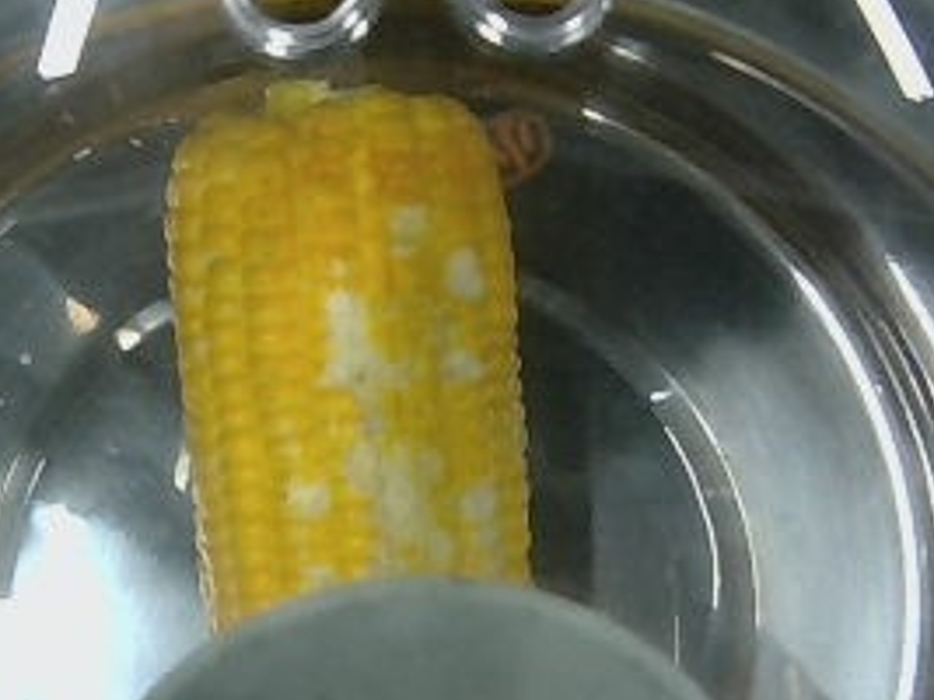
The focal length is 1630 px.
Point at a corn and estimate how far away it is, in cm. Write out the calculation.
Pixel: (334, 215)
Edges: (179, 363), (513, 327)
Apparent span = sqrt((513 - 179)^2 + (363 - 327)^2) = 336 px
Actual span ≈ 4.9 cm
Distance from the camera = focal length * actual span / apparent span = 1630 * 4.9 / 336 = 23.8 cm
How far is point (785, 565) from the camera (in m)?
0.281
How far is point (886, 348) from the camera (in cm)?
25.9
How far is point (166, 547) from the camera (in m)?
0.290
